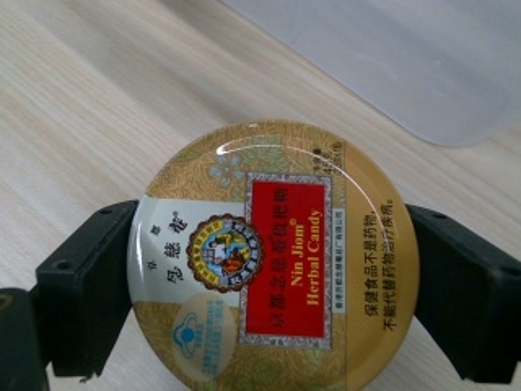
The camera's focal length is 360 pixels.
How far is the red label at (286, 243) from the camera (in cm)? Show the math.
Physical span ≈ 3.3 cm
Endpoints: (285, 334), (287, 182)
Span in pixels = sqrt((287 - 285)^2 + (334 - 182)^2) = 152 px
Distance from the camera = focal length * physical span / span in pixels = 360 * 3.3 / 152 = 7.8 cm
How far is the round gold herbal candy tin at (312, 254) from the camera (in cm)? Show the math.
Physical span ≈ 6.4 cm
Endpoints: (129, 254), (417, 254)
Span in pixels = 417 - 129 = 288 px
Distance from the camera = focal length * physical span / span in pixels = 360 * 6.4 / 288 = 8.0 cm
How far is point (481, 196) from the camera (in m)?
0.144
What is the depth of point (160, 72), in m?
0.154
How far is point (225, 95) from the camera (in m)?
0.152
